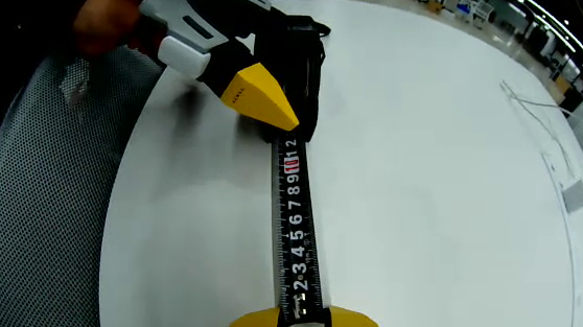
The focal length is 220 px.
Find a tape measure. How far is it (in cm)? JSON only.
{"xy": [300, 298], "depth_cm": 10.7}
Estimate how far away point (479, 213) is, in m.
0.151
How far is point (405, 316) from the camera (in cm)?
12.1
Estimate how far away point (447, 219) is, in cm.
14.8
